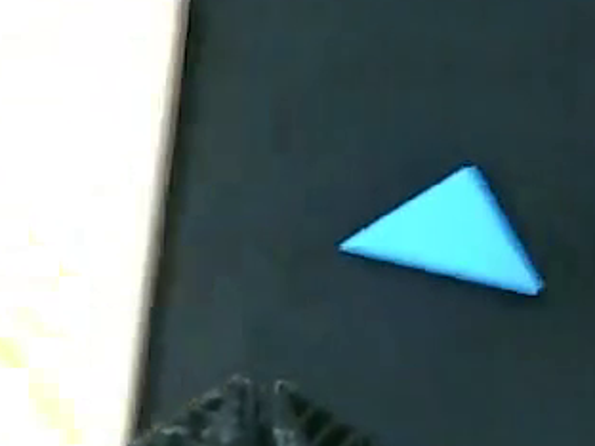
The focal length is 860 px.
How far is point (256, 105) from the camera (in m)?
0.21
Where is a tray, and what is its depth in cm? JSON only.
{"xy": [10, 136], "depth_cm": 20.8}
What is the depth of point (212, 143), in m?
0.21
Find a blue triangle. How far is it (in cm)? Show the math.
Pixel: (445, 237)
Edges: (439, 276), (465, 166)
Apparent size = sqrt((465 - 439)**2 + (276 - 166)**2) = 113 px
Physical size ~ 2.6 cm
Distance from the camera = focal length * physical size / apparent size = 860 * 2.6 / 113 = 19.8 cm
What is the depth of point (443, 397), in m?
0.22
